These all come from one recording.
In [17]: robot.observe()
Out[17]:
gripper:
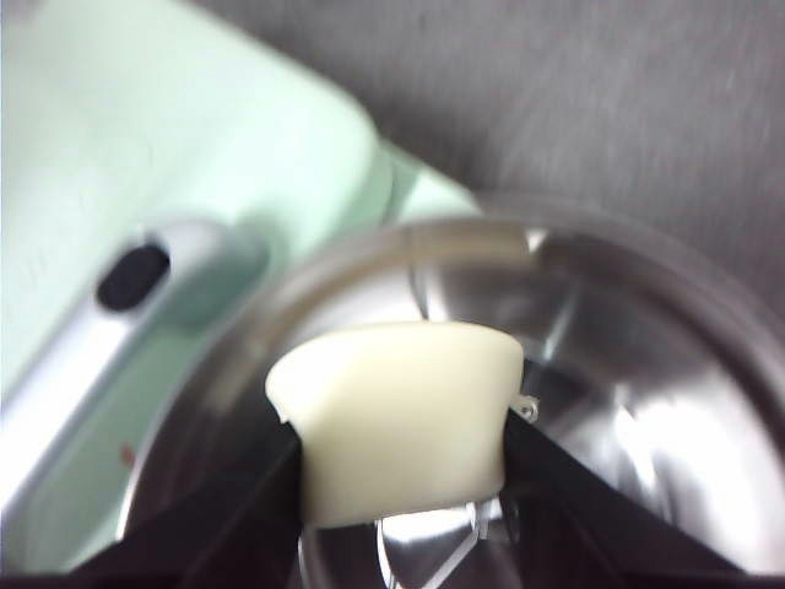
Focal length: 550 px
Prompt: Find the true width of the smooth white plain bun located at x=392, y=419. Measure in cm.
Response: 4.5

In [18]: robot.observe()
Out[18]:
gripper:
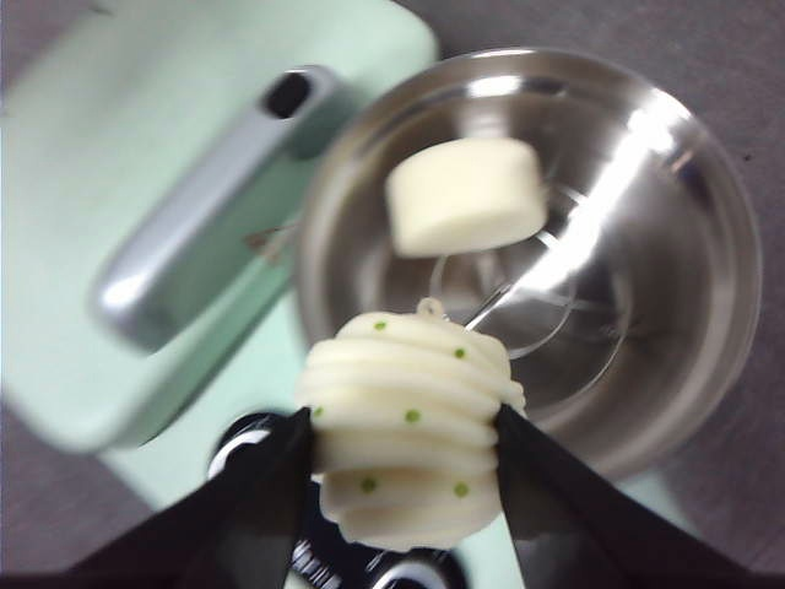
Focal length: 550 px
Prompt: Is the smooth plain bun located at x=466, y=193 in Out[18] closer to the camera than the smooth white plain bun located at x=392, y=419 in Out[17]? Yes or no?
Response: No.

